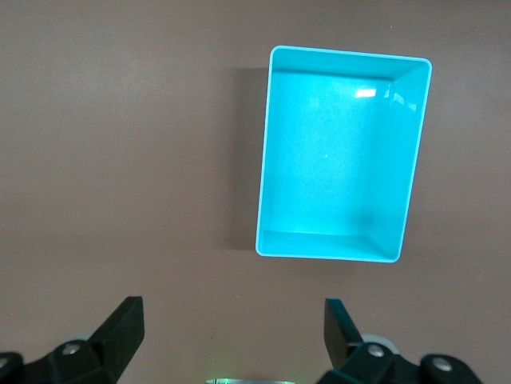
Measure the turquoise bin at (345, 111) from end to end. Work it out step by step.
True span ≈ 32.0 cm
Endpoints: (336, 258), (351, 52)
Span in pixels = sqrt((351 - 336)^2 + (258 - 52)^2) = 207 px
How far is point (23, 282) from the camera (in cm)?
60.6
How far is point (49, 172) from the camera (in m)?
0.566
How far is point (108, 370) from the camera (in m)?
0.114
